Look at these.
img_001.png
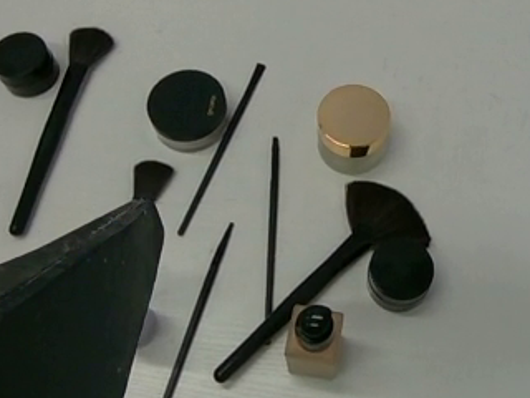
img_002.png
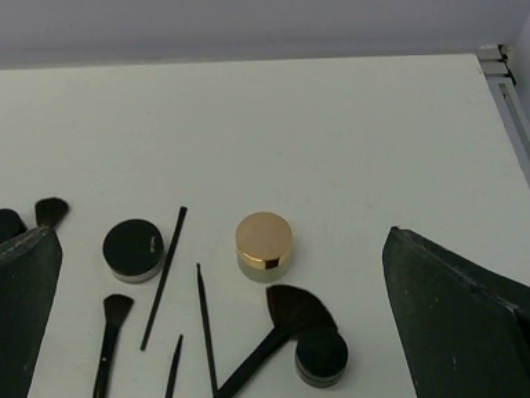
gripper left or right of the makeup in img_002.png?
right
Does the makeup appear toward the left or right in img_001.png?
right
